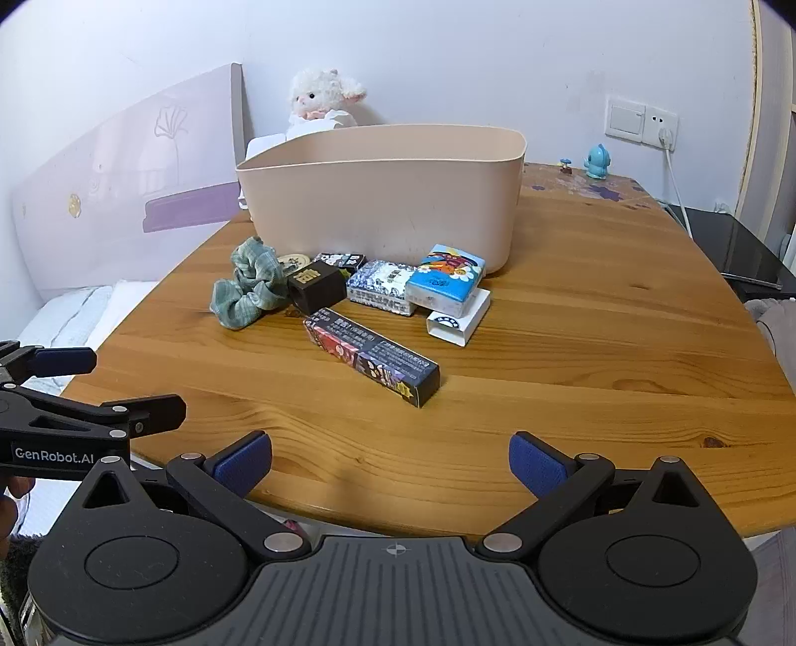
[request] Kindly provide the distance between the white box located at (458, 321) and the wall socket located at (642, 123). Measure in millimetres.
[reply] Best guess: 702 mm.
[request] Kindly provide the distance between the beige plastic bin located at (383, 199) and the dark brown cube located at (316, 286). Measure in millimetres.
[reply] Best guess: 97 mm.
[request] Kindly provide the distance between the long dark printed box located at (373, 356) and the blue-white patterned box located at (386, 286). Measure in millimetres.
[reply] Best guess: 88 mm.
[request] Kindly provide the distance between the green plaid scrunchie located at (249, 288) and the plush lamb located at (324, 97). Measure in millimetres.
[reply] Best guess: 482 mm.
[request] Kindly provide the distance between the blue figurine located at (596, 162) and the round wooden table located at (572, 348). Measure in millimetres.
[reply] Best guess: 547 mm.
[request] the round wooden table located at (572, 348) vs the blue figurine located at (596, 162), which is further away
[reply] The blue figurine is further away.
